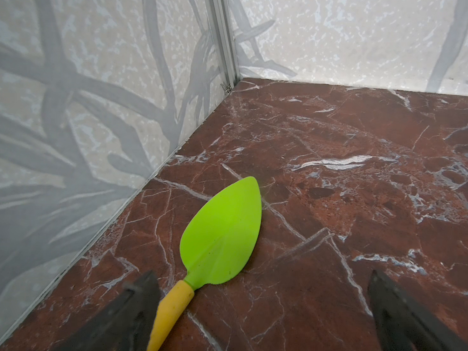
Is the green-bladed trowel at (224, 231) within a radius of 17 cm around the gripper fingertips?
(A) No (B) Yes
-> B
